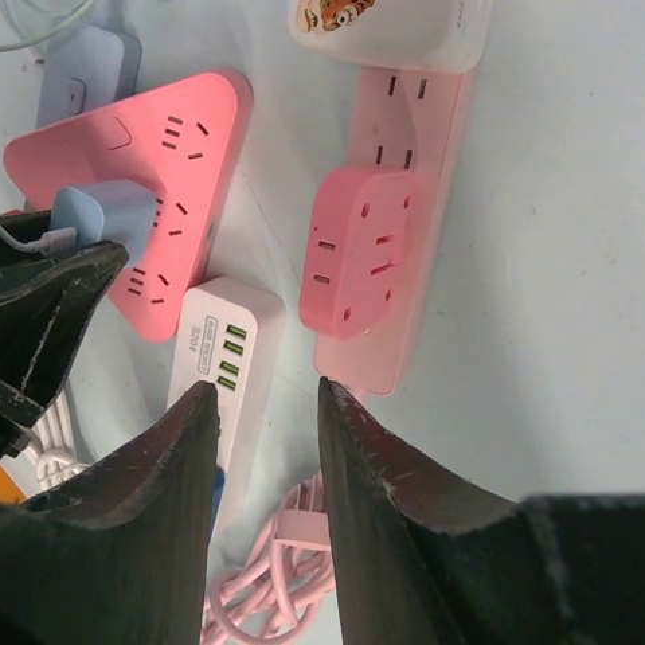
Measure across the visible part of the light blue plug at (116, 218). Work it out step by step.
Real size ~ 4.7 cm
Opposite edges: (56, 196), (151, 231)
Size in the image = sqrt((151 - 56)**2 + (231 - 196)**2) = 101 px
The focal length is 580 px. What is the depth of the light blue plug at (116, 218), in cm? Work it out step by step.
Distance = focal length * real size / size in the image = 580 * 4.7 / 101 = 27.0 cm
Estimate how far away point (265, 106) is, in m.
0.30
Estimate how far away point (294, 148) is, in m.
0.29
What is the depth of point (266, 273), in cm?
32.3
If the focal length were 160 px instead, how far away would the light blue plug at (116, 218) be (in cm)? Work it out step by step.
Distance = focal length * real size / size in the image = 160 * 4.7 / 101 = 7.4 cm
